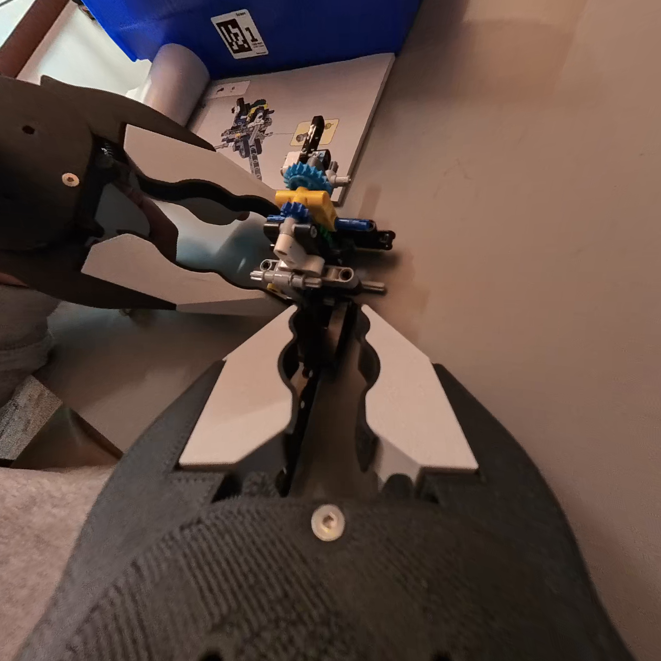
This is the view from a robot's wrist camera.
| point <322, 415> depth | 14.8 centimetres |
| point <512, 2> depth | 18.3 centimetres |
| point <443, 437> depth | 6.9 centimetres |
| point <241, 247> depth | 20.3 centimetres |
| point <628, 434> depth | 10.6 centimetres |
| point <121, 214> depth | 15.6 centimetres |
